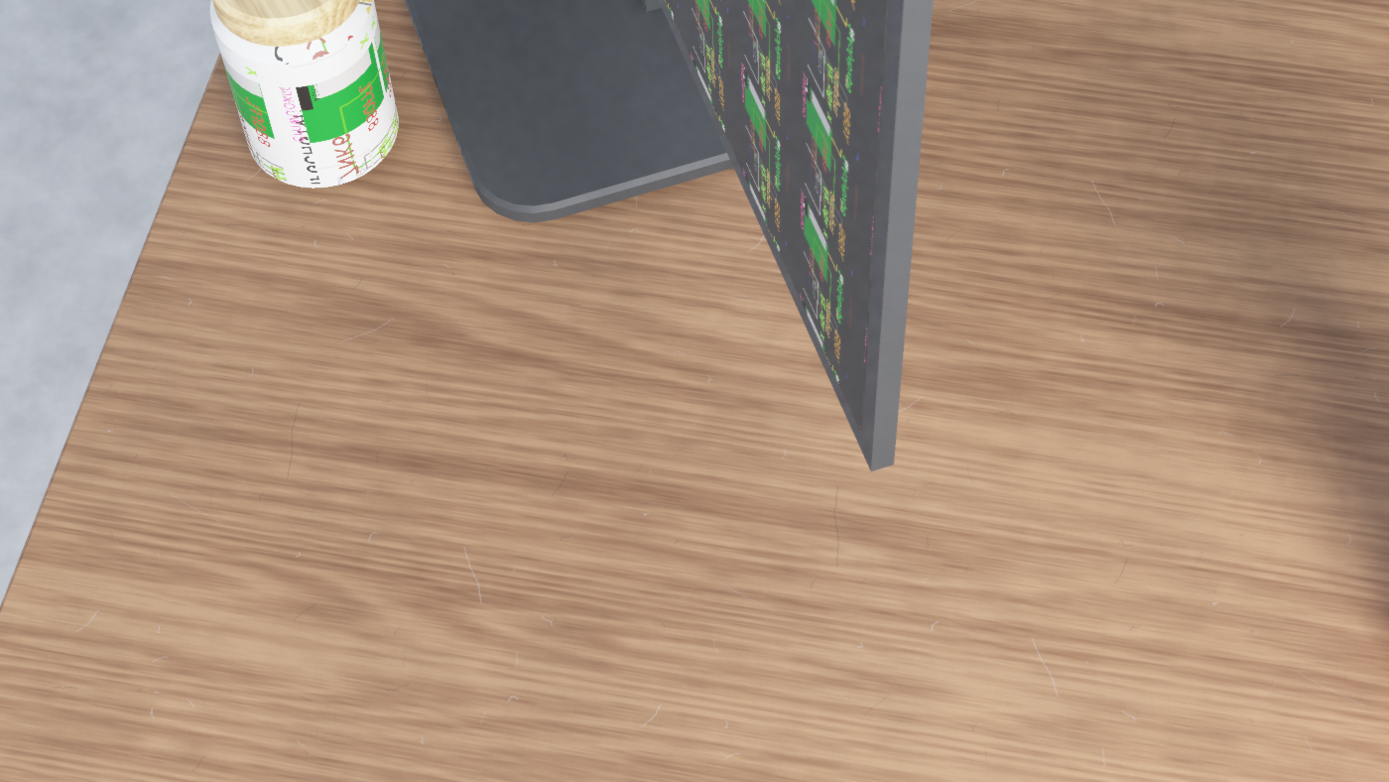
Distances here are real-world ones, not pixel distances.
I want to know how far the spot at pixel [1161, 533] is from the spot at pixel [742, 45].
23.3 centimetres
How much distance lies between the spot at pixel [150, 653] and the spot at pixel [528, 557], point to point?
13.6 centimetres
Camera distance of the spot at pixel [86, 227]?
204.6 centimetres
